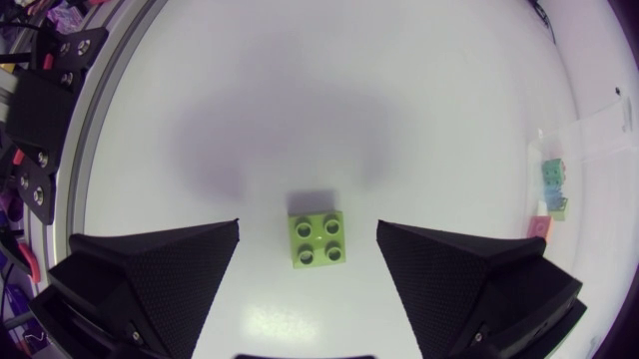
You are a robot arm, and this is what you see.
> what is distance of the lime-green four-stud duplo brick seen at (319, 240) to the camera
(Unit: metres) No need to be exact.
0.13
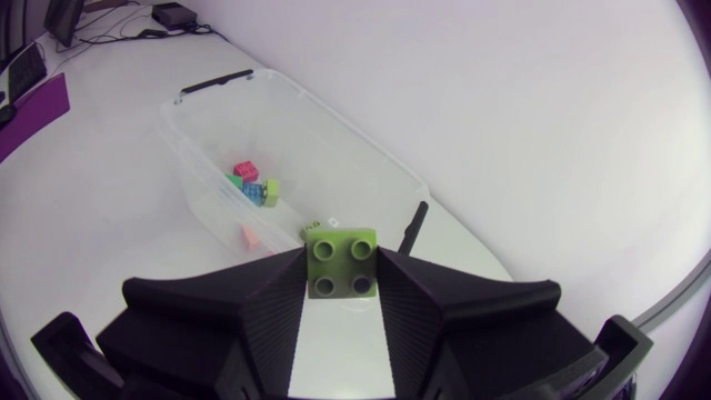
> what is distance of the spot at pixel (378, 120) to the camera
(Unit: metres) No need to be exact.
0.60
